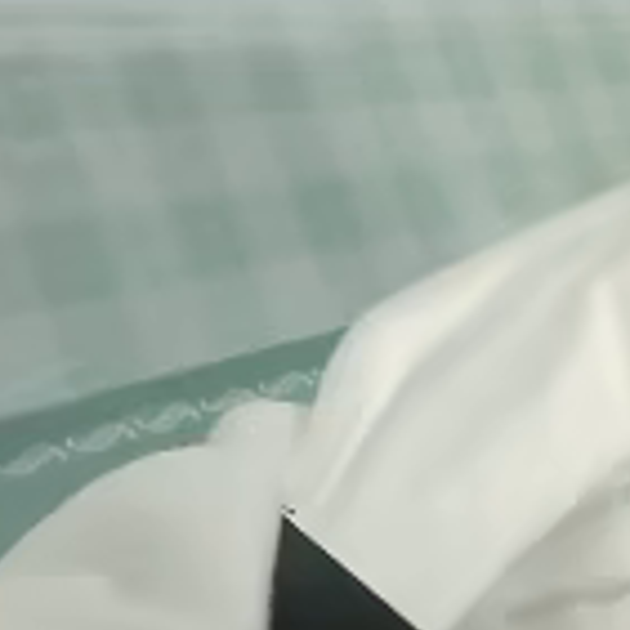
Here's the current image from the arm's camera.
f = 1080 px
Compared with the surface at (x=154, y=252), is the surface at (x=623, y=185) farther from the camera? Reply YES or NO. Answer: YES
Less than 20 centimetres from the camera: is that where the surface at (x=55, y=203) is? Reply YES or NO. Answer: NO
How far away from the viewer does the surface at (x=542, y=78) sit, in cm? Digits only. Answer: 72.2
